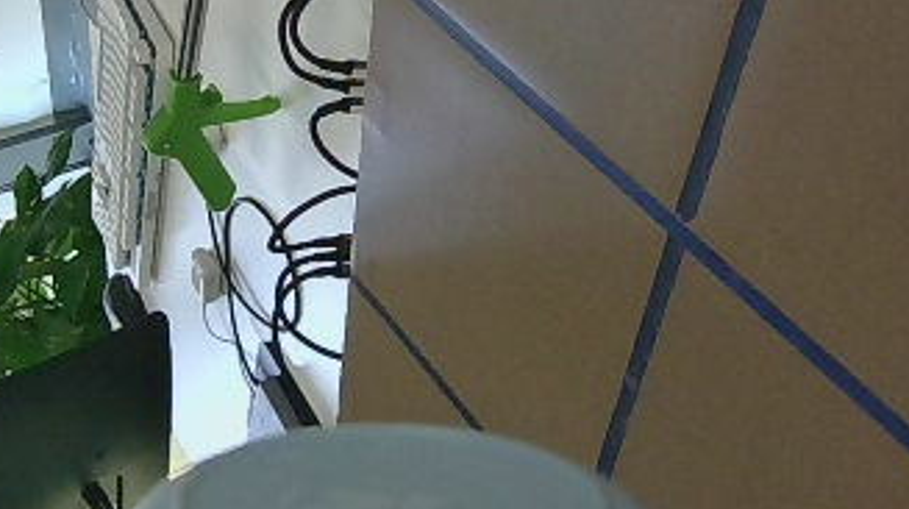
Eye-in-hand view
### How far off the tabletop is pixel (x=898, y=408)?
0.0 inches

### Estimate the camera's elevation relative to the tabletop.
13.7 inches

